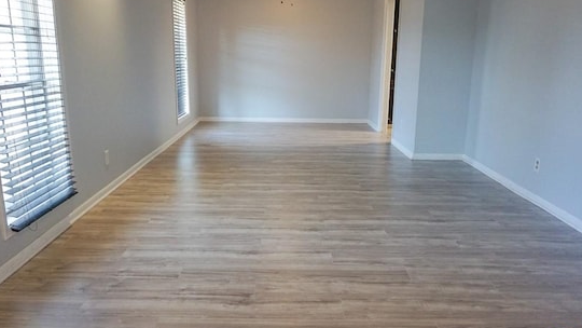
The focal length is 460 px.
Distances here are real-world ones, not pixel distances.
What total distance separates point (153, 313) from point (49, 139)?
1535 mm

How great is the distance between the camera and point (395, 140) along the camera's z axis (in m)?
6.32

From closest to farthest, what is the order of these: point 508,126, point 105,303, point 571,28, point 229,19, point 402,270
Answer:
point 105,303, point 402,270, point 571,28, point 508,126, point 229,19

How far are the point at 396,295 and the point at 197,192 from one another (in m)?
2.27

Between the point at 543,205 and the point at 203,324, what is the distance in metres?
3.01

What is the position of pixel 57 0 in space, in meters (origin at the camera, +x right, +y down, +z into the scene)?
(-1.62, -1.13, 3.13)

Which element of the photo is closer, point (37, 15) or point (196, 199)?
point (37, 15)

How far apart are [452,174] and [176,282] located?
333cm

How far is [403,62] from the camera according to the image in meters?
5.93

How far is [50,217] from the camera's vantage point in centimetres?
299

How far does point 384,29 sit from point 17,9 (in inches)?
221

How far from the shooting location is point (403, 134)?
19.4ft

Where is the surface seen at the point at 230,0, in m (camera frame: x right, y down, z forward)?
(-1.09, -2.91, 8.12)

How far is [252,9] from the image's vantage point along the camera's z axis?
8156mm

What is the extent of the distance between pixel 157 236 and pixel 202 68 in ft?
19.0

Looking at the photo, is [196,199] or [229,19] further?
[229,19]

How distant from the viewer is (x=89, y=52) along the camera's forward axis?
12.0ft

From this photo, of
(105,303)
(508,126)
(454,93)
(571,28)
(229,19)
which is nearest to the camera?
(105,303)

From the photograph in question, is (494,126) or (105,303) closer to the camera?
(105,303)

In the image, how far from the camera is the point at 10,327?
2.05 m

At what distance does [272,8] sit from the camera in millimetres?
8163

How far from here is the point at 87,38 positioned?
11.8ft

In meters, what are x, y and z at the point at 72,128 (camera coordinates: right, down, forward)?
(-1.62, -0.26, 3.34)
